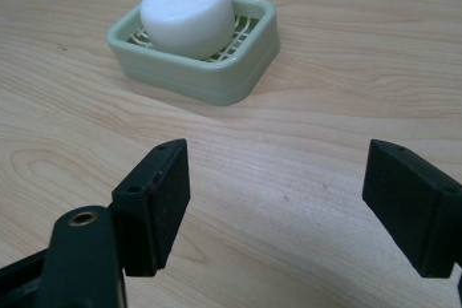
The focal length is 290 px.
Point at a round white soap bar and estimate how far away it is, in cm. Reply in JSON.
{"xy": [186, 15], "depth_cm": 18.7}
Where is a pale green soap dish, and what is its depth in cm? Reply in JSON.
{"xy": [217, 80], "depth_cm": 18.8}
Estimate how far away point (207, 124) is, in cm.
19.9
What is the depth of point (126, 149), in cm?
19.7
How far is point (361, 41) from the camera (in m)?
0.23
